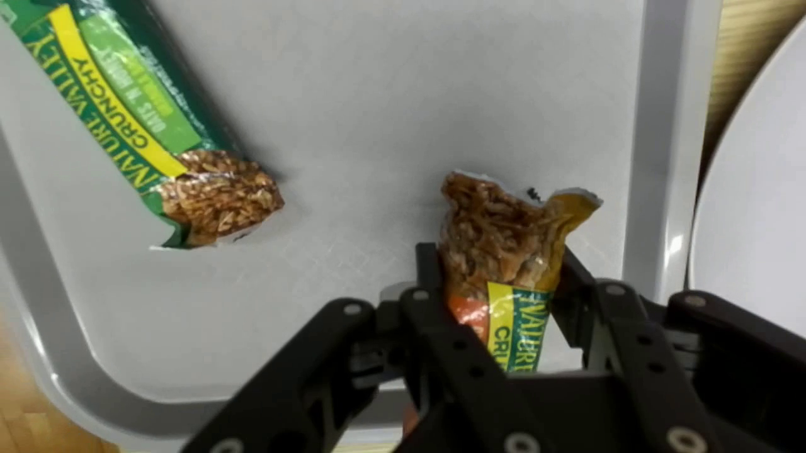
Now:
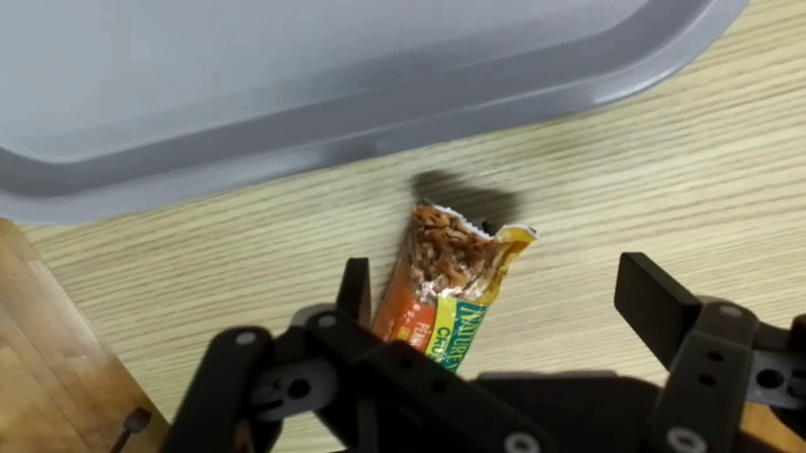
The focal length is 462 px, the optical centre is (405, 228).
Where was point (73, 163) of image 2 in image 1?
[171, 406]
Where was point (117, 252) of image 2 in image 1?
out of view
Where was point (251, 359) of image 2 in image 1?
on the gripper
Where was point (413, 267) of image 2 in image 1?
moved
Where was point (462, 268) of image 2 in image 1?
moved
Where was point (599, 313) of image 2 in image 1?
out of view
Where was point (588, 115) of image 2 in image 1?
hidden
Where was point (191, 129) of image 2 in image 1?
hidden
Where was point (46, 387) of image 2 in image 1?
out of view
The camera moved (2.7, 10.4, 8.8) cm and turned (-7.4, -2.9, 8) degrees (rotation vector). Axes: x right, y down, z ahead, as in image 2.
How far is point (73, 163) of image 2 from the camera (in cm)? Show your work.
Match in image 1: (171, 406)
Lens distortion: small
Without the rotation = (171, 406) rotated by (7.4, 2.9, -8) degrees = (230, 364)
Shift in y = 364 − 163 = 201 px
Pixels from centre = 364 − 228 = 136 px
Depth = (focal length × move down − pixels from centre × move ahead) / shift = (462 × 10.4 − 136 × 8.8) / 201 = (4804.8 − 1196.8) / 201 = 3608 / 201 = 18.0 cm
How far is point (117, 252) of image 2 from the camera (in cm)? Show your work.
Match in image 1: out of view, so can't triangulate
Estimated depth ≈ 20.1 cm
